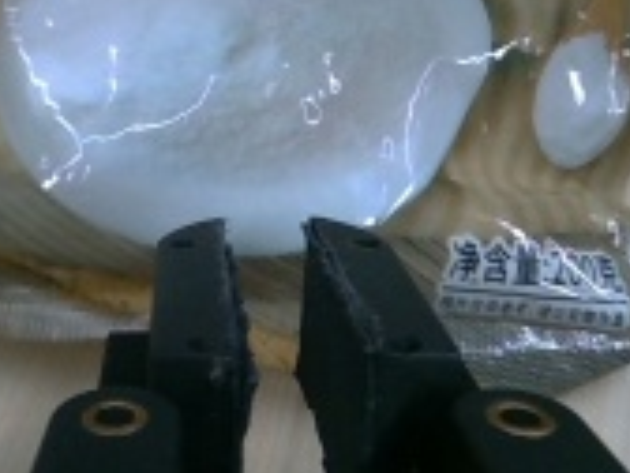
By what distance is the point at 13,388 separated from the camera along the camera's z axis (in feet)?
0.463

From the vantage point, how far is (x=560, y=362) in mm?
151

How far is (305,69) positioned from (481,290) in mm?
50

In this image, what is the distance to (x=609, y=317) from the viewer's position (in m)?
0.151

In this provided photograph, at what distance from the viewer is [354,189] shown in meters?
0.141

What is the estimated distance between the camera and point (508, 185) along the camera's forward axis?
15.4cm

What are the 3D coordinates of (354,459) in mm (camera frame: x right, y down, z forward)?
(3, 21, 79)

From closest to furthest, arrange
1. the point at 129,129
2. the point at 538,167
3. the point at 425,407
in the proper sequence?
the point at 425,407
the point at 129,129
the point at 538,167

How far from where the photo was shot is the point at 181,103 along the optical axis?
0.141 meters

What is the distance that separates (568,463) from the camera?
6.8cm

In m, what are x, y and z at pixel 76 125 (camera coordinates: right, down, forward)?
(-0.041, -0.019, 0.137)

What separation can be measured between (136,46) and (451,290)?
0.071m

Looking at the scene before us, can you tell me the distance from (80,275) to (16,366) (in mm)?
21

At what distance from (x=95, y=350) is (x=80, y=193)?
0.102 ft

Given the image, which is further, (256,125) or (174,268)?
(256,125)

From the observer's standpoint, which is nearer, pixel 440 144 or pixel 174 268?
pixel 174 268

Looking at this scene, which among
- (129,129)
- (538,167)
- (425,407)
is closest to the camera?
(425,407)

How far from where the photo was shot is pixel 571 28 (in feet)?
0.547

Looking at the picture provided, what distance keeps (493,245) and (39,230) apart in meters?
0.078

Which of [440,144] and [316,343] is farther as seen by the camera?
[440,144]

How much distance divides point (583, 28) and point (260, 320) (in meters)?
0.087

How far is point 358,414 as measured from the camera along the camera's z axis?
78mm

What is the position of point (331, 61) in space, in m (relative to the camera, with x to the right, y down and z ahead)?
(0.003, -0.032, 0.150)
